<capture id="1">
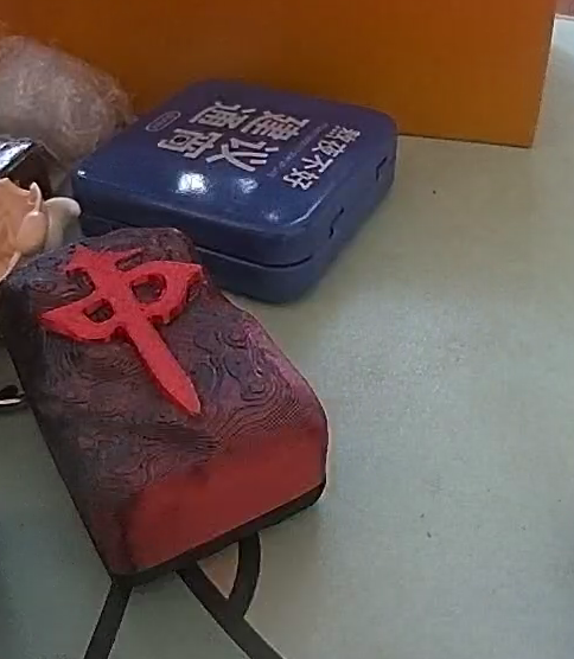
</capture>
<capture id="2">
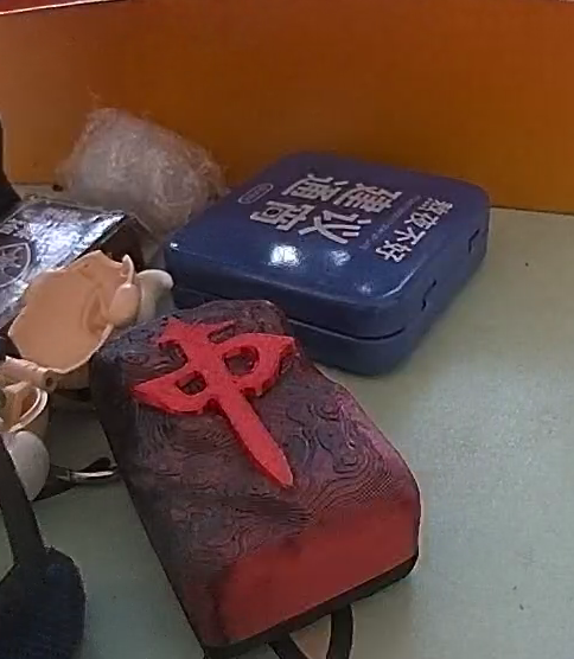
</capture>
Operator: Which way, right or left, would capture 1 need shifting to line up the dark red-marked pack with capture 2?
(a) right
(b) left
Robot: a
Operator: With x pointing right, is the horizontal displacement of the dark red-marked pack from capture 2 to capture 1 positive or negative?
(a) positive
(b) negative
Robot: b
